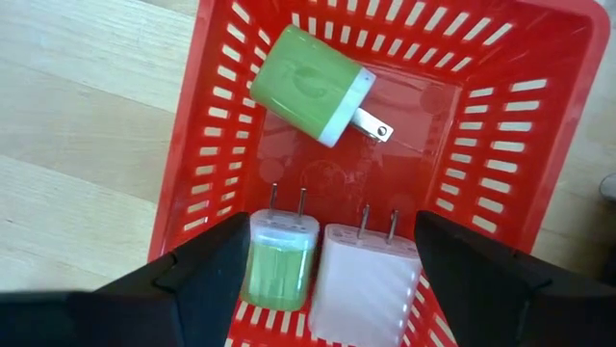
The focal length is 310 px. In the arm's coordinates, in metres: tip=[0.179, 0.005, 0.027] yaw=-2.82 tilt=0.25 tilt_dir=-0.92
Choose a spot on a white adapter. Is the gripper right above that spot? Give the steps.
White adapter: pixel (366, 280)
Where the gripper would land: (337, 200)
Error right in the image ~ 0.011 m
Error up in the image ~ -0.025 m
Image right, in the arm's axes = (cos(yaw), sin(yaw)) = (cos(-2.82), sin(-2.82)) = (-0.949, -0.316)
Image up, in the arm's axes = (-sin(yaw), cos(yaw)) = (0.316, -0.949)
Move = error right * image right + error up * image up = 0.011 * (-0.949, -0.316) + (-0.025) * (0.316, -0.949) = (-0.018, 0.020) m
Target = tip + move = (0.179, 0.005) + (-0.018, 0.020) = (0.161, 0.025) m
Length of the move = sqrt((-0.018)**2 + 0.020**2) = 0.027 m
Lined up (within 0.02 m)? 0.027 >= 0.02, so no
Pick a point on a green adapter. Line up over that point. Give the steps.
Green adapter: pixel (310, 83)
Where the gripper would land: (337, 200)
Error right in the image ~ -0.010 m
Error up in the image ~ 0.050 m
Image right, in the arm's axes = (cos(yaw), sin(yaw)) = (cos(-2.82), sin(-2.82)) = (-0.949, -0.316)
Image up, in the arm's axes = (-sin(yaw), cos(yaw)) = (0.316, -0.949)
Move = error right * image right + error up * image up = -0.010 * (-0.949, -0.316) + 0.050 * (0.316, -0.949) = (0.025, -0.044) m
Target = tip + move = (0.179, 0.005) + (0.025, -0.044) = (0.204, -0.039) m
Length of the move = sqrt(0.025**2 + (-0.044)**2) = 0.051 m
Lined up already (within 0.02 m)? 0.051 >= 0.02, so no
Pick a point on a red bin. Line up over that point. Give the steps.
Red bin: pixel (577, 58)
Where the gripper would land: (337, 200)
Error right in the image ~ 0.065 m
Error up in the image ~ 0.052 m
Image right, in the arm's axes = (cos(yaw), sin(yaw)) = (cos(-2.82), sin(-2.82)) = (-0.949, -0.316)
Image up, in the arm's axes = (-sin(yaw), cos(yaw)) = (0.316, -0.949)
Move = error right * image right + error up * image up = 0.065 * (-0.949, -0.316) + 0.052 * (0.316, -0.949) = (-0.045, -0.070) m
Target = tip + move = (0.179, 0.005) + (-0.045, -0.070) = (0.134, -0.065) m
Length of the move = sqrt((-0.045)**2 + (-0.070)**2) = 0.083 m
Lined up already (within 0.02 m)? 0.083 >= 0.02, so no
